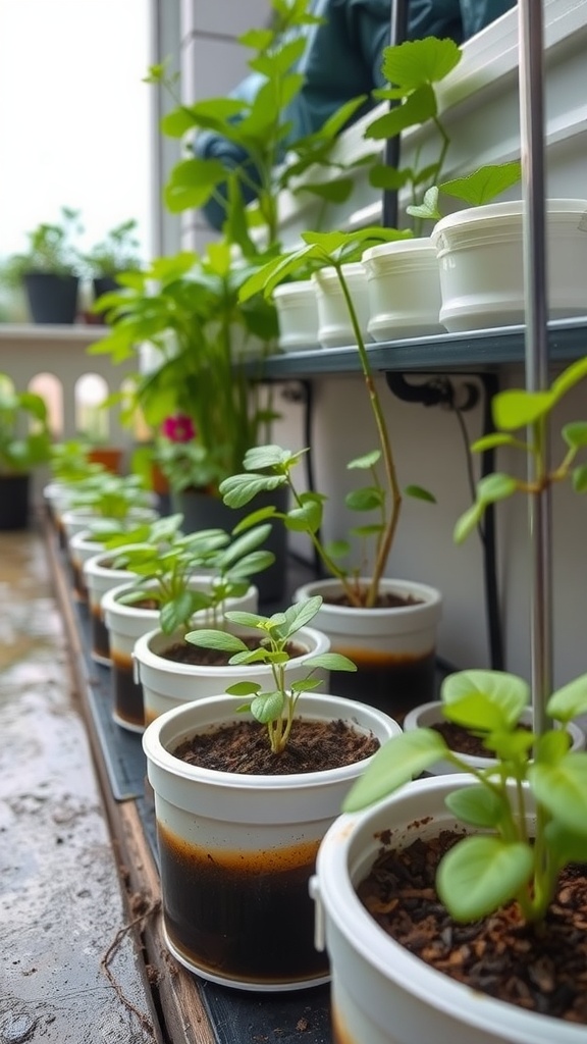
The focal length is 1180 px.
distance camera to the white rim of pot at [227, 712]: 28.5 inches
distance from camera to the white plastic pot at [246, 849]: 24.3 inches
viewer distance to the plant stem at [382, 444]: 32.4 inches
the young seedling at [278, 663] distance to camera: 27.5 inches
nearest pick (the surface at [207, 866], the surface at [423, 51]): The surface at [207, 866]
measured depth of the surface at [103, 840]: 33.3 inches
